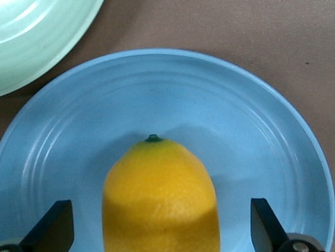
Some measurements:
[request] Should the TCP slide left or right to align with the blue plate at (x=265, y=140)?
[reply] Right
[request] camera view, up or down, to get the fingers pointed at the blue plate at (x=265, y=140)
[reply] Up
[request] I need to know whether the yellow-orange lemon at (x=161, y=206) is less than 5 cm from the hand's fingertips. Reply YES or NO.
[reply] YES
